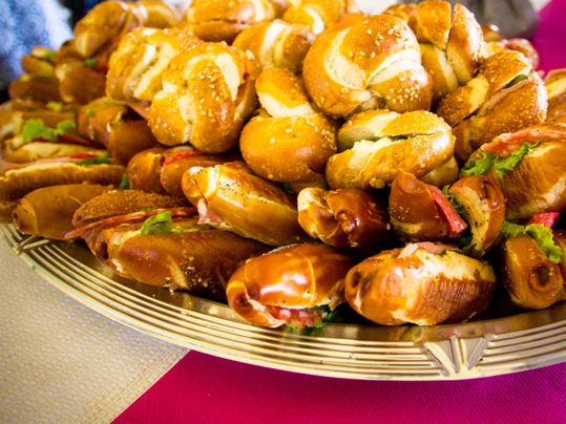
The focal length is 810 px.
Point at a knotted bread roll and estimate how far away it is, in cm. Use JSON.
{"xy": [368, 68], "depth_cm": 53.2}
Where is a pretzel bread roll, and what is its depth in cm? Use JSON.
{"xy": [176, 256], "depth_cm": 51.3}
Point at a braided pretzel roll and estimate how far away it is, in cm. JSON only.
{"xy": [420, 285], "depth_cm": 45.8}
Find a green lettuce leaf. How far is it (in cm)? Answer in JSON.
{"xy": [537, 236], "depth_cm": 48.5}
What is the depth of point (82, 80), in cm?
73.3
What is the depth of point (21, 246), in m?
0.587
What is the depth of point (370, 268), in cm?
46.4
